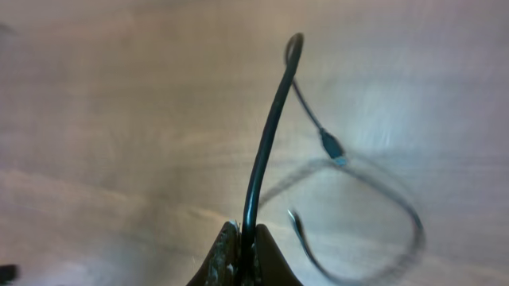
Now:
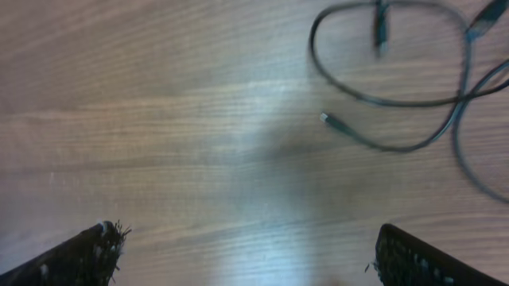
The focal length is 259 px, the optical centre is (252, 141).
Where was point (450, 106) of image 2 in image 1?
out of view
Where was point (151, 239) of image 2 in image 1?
out of view
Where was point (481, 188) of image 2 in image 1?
out of view
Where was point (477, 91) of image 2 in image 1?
out of view
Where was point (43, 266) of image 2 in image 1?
on the gripper
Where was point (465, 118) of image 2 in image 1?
out of view
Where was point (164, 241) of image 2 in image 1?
out of view
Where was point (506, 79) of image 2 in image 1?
out of view
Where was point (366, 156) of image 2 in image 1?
out of view
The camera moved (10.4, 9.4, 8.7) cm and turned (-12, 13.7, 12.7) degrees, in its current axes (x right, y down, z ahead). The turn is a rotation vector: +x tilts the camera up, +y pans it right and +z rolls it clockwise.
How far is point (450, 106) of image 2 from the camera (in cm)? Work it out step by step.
In image 1: out of view, so can't triangulate
Depth ≈ 25.8 cm
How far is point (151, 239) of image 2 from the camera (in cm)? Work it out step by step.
In image 1: out of view, so can't triangulate
Depth ≈ 33.9 cm
